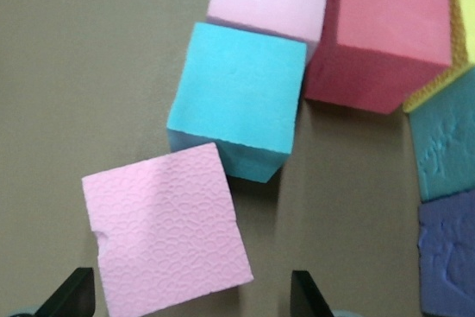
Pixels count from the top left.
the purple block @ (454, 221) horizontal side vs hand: Right.
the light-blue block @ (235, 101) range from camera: 16 centimetres.
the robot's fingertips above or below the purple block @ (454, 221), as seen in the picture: Below.
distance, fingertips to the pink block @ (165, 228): 5 centimetres.
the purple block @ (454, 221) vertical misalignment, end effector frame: Up: 3 centimetres.
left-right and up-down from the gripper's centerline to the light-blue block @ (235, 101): Right: 2 centimetres; up: 9 centimetres.
